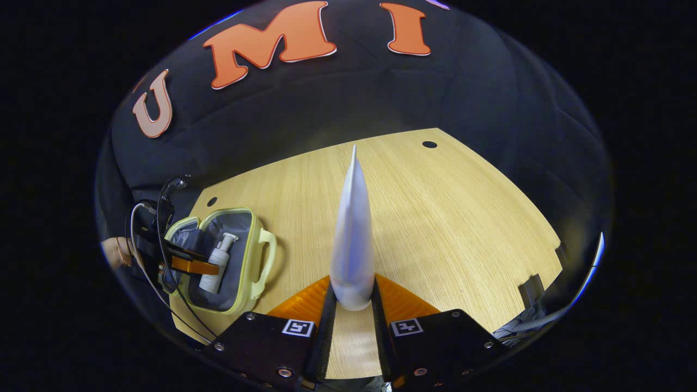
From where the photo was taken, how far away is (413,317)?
0.073 m

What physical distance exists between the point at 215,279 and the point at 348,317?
0.314m

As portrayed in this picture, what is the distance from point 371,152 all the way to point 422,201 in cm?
28.0

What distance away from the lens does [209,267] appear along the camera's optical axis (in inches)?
10.28

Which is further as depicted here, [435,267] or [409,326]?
[435,267]

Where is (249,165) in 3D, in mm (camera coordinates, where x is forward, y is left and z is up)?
(593, 392, 159)

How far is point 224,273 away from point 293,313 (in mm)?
387

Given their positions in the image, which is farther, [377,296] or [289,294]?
[289,294]

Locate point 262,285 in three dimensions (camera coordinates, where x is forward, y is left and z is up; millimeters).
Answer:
(268, 165, -180)

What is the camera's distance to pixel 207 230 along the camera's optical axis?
1.197 ft

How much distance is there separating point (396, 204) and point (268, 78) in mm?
532

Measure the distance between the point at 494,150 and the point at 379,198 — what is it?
73.9 cm

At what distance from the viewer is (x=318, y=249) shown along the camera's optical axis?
0.361m

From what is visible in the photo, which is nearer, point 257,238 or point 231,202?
point 257,238

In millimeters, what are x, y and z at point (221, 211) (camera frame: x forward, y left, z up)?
(384, 350, -31)

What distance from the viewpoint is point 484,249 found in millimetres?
280

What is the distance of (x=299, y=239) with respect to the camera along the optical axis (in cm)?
38.2

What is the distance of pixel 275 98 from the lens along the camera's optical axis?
0.401m

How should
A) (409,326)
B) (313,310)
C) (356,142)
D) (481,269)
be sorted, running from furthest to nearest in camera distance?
(356,142) > (481,269) > (313,310) > (409,326)

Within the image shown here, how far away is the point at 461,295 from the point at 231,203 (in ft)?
2.335

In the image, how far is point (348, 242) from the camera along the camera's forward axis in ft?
0.342

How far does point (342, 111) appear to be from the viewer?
0.510 metres

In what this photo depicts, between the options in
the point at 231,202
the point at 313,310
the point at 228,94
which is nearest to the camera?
the point at 313,310
